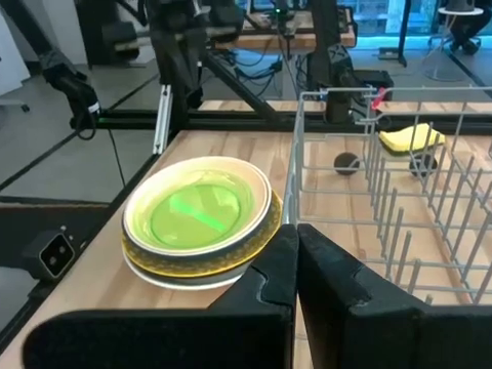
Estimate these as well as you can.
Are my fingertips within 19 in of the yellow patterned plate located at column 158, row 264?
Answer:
Yes.
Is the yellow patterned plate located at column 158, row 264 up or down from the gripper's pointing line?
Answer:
Down.
